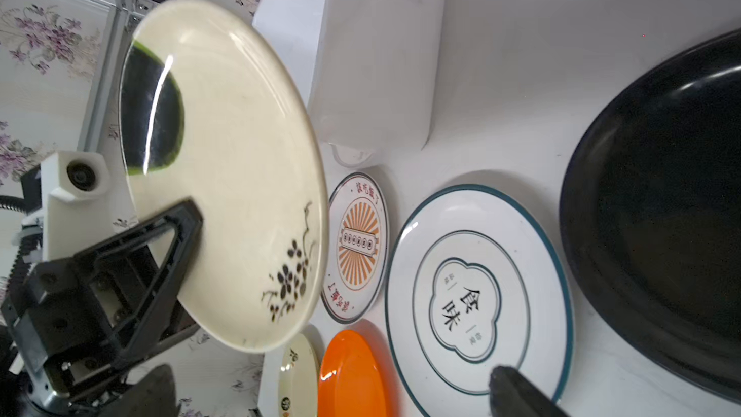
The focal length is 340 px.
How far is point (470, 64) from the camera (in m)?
0.33
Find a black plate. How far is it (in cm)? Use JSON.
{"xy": [686, 192], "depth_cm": 17.0}
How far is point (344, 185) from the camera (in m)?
0.48
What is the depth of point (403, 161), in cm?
39.3
